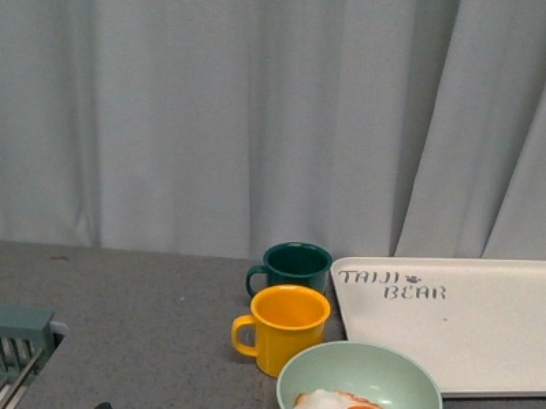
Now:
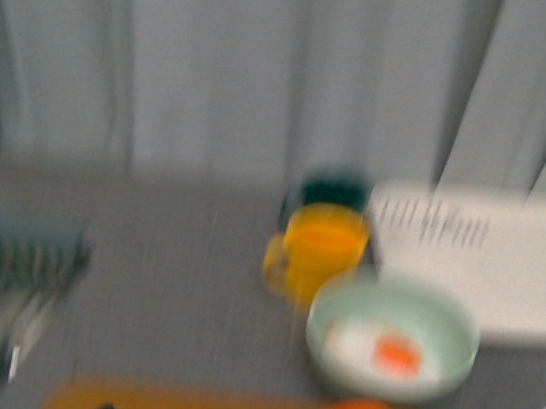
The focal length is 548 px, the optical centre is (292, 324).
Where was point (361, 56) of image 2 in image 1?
[312, 141]
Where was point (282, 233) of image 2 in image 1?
[248, 307]
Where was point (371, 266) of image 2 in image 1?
[336, 335]
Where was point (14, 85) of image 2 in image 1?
out of view
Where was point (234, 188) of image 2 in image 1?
[200, 268]
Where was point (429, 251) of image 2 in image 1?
[390, 316]
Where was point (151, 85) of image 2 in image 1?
[114, 177]
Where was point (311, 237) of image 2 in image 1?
[275, 312]
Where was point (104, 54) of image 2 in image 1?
[68, 150]
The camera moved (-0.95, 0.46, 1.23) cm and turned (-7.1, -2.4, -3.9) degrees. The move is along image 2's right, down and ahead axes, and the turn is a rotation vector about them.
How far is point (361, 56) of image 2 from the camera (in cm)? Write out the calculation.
Match in image 1: (312, 141)
Lens distortion: small
Corrected for the turn = (312, 141) rotated by (7.1, 2.4, 3.9) degrees = (352, 64)
Disparity in x = 352 - 361 = -9 px, too small to triangulate
Estimated depth ~ 62.4 cm
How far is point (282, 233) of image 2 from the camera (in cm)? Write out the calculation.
Match in image 1: (248, 307)
Lens distortion: small
Corrected for the turn = (248, 307) rotated by (7.1, 2.4, 3.9) degrees = (274, 236)
Disparity in x = 274 - 282 = -8 px, too small to triangulate
Estimated depth ~ 64.4 cm
